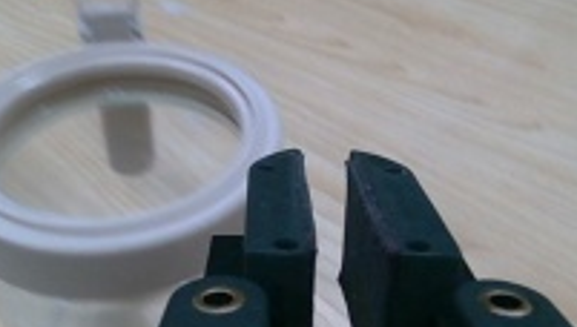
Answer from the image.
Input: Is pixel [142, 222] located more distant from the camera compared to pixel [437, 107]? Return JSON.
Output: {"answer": false}
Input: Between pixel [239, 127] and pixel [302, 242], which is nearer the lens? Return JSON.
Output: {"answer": "pixel [302, 242]"}
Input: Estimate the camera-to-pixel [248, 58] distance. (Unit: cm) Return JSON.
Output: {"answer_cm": 35.3}
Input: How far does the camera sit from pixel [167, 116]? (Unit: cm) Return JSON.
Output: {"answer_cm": 18.2}
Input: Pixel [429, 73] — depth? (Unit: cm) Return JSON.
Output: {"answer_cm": 35.0}
